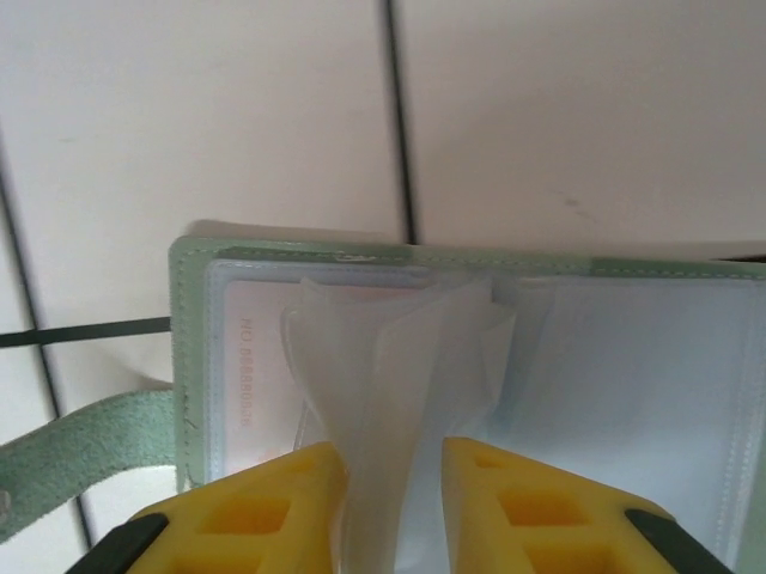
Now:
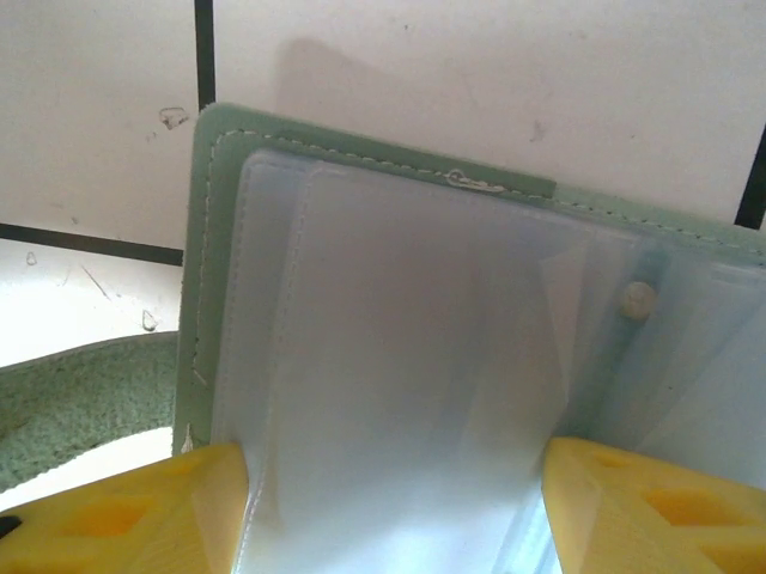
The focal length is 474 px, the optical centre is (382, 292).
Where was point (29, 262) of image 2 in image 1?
out of view
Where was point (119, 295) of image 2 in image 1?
out of view
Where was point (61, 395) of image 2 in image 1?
out of view
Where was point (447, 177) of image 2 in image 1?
moved
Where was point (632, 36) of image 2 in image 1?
out of view
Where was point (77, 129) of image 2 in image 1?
out of view
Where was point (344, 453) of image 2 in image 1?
out of view
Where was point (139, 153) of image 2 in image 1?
out of view
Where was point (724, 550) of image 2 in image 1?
on the gripper
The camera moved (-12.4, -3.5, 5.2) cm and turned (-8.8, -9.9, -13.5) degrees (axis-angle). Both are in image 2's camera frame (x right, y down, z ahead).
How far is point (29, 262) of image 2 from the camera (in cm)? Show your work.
Match in image 1: out of view, so can't triangulate
Estimated depth ≈ 11.8 cm
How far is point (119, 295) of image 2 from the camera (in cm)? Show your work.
Match in image 1: out of view, so can't triangulate
Estimated depth ≈ 11.4 cm
